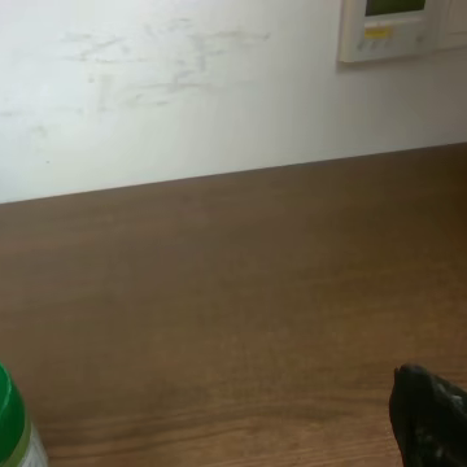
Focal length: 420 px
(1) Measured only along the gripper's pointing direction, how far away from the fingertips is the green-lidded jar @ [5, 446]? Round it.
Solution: 6 cm
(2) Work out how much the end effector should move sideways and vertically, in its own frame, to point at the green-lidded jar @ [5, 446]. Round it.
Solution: left: 8 cm, down: 9 cm
